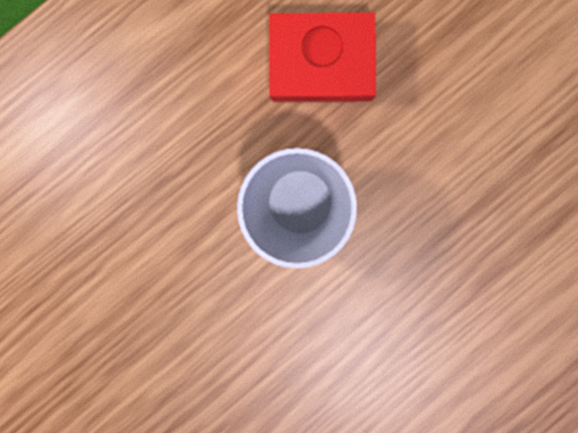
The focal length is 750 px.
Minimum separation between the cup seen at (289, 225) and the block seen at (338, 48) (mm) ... 45 millimetres
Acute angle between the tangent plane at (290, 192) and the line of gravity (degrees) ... 90 degrees
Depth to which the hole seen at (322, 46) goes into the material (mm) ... 8 millimetres
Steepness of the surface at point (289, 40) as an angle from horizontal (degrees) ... 0 degrees
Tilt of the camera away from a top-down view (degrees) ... 4 degrees
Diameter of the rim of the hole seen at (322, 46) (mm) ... 30 millimetres
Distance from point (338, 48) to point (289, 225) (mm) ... 140 millimetres
